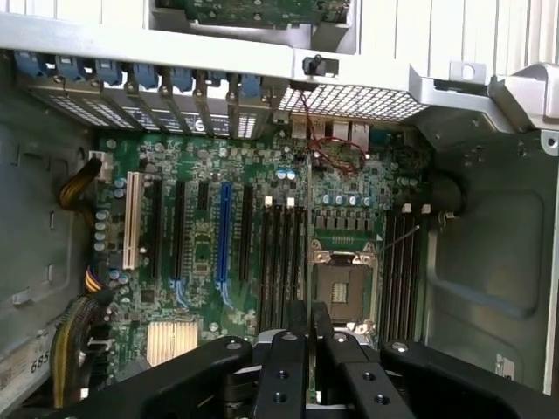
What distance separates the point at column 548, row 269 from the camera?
9 in.
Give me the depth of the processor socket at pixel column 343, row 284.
14 in.
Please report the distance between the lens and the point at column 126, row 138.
12 in.
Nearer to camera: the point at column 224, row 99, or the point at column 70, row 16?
The point at column 224, row 99.
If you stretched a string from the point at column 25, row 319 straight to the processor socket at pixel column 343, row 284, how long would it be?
10 in.
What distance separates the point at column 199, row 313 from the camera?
13 in.
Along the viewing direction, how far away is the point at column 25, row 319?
9 in.
